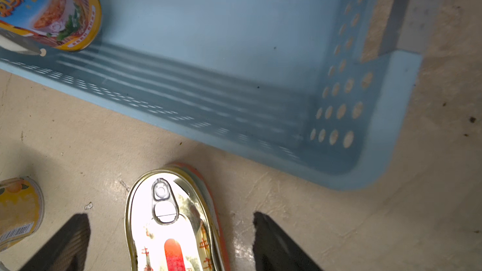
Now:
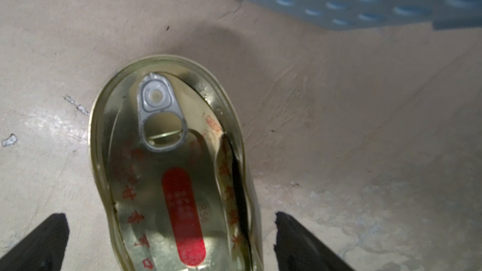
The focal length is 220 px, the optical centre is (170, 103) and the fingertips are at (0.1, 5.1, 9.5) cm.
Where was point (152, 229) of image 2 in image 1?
out of view
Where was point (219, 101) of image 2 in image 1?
[199, 199]
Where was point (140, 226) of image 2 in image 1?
out of view
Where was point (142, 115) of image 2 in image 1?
[153, 202]
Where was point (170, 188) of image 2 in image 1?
[169, 253]
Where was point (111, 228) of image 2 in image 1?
out of view
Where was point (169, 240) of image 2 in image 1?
out of view
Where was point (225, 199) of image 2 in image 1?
[204, 267]
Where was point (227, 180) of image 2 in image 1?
[206, 253]
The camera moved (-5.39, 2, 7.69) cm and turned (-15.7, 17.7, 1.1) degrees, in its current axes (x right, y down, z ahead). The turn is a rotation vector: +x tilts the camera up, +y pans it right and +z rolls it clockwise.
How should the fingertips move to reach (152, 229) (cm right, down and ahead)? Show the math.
In image 1: out of view, so can't triangulate
Depth by eye ~ 10.5 cm
Right of the camera ~ -0.8 cm
Down from the camera ~ 5.6 cm
Offset = (right, down, depth) - fingertips = (-0.8, 5.6, 10.5) - (0.1, 5.1, 9.5) = (-0.9, 0.5, 1.0) cm
Between the fingers? maybe
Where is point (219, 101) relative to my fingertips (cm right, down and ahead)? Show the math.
In image 1: (199, 199)
Lens distortion: small
Corrected for the turn = (199, 199) rotated by (15.7, -17.7, -1.1) degrees = (132, 134)
Disparity in x = 132 - 219 = -87 px
Pixels from centre = 132 - 170 = -38 px
Depth = (focal length * move right - pixels from centre * move ahead) / disparity = (220 * (-5.39) - (-38) * 7.69) / (-87) = (-1185.8 - (-292.22)) / (-87) = -893.58 / (-87) = 10.3 cm
Right of the camera = (x - centre x) * depth / focal length = (219 - 170) * 10.3 / 220 = 2.3 cm
Down from the camera = (y - centre y) * depth / focal length = (101 - 103) * 10.3 / 220 = -0.1 cm
Offset = (right, down, depth) - fingertips = (2.3, -0.1, 10.3) - (0.1, 5.1, 9.5) = (2.2, -5.2, 0.8) cm
Between the fingers? no
